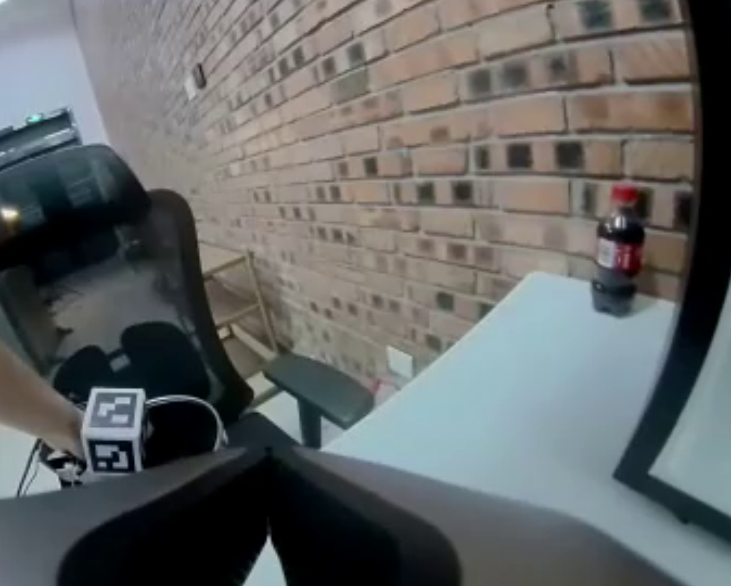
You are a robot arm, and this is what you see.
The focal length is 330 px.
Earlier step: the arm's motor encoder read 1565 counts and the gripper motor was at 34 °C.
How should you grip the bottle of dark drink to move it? Gently around its middle, keeping it upright.
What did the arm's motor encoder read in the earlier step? 1565 counts.
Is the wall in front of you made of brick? Yes, the wall is made of brick.
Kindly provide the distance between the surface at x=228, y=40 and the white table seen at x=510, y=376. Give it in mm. 1151
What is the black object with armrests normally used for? Sitting on.
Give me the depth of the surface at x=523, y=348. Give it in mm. 389
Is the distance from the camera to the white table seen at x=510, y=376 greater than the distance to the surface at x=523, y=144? nope
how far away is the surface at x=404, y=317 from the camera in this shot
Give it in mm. 855
